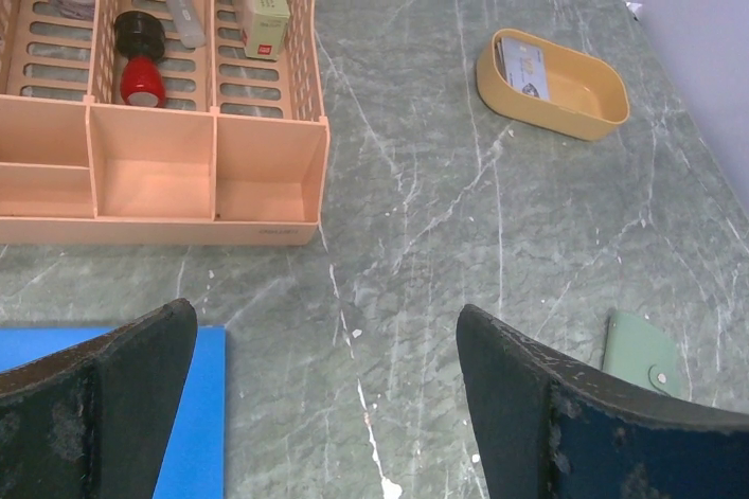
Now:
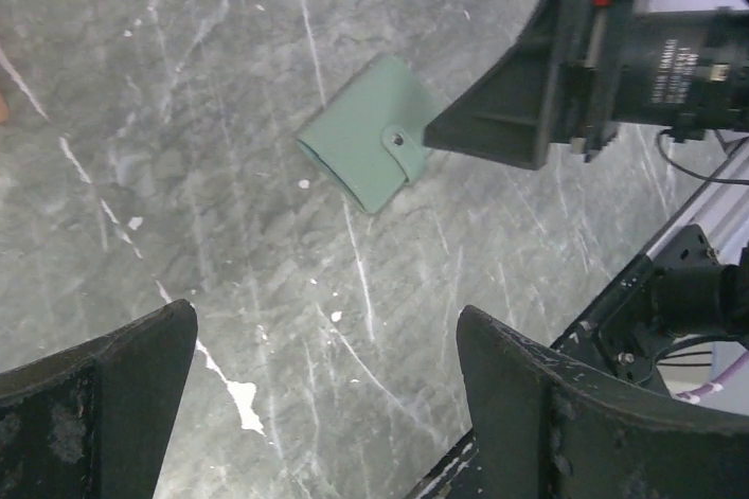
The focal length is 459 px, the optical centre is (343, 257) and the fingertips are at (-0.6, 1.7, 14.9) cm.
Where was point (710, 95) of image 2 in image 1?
out of view
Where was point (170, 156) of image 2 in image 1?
[390, 296]
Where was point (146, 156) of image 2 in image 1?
[376, 291]
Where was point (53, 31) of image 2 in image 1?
[347, 202]
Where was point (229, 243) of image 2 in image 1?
[412, 369]
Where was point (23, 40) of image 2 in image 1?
[329, 203]
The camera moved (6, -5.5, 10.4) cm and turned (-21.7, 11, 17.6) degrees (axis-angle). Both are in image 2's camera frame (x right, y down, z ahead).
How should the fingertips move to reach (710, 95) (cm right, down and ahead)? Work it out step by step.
Same point in image 1: out of view, so can't triangulate
Estimated depth: about 22.0 cm
Right of the camera: about 17.9 cm
Down from the camera: about -7.9 cm
Offset = (right, down, depth) - fingertips = (17.9, -7.9, 22.0) - (-0.6, 1.7, 14.9) = (18.5, -9.6, 7.1) cm
Between the fingers? no
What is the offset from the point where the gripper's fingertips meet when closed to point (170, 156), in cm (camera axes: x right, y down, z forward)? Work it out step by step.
Same point in image 1: (390, 296)
Lens distortion: small
With the camera's turn undone = (390, 296) rotated by (21.7, -11, -17.6) degrees = (284, 117)
Disparity in x = 284 - 170 = 114 px
Pixels from centre = 284 - 343 = -59 px
Depth = (focal length * move right - pixels from centre * move ahead) / disparity = (459 * 6 - (-59) * 10.4) / 114 = (2754 - (-613.6)) / 114 = 3367.6 / 114 = 29.5 cm
Right of the camera = (x - centre x) * depth / focal length = (170 - 343) * 29.5 / 459 = -11.1 cm
Down from the camera = (y - centre y) * depth / focal length = (156 - 257) * 29.5 / 459 = -6.5 cm
Offset = (right, down, depth) - fingertips = (-11.1, -6.5, 29.5) - (-0.6, 1.7, 14.9) = (-10.5, -8.2, 14.6) cm
Between the fingers? no
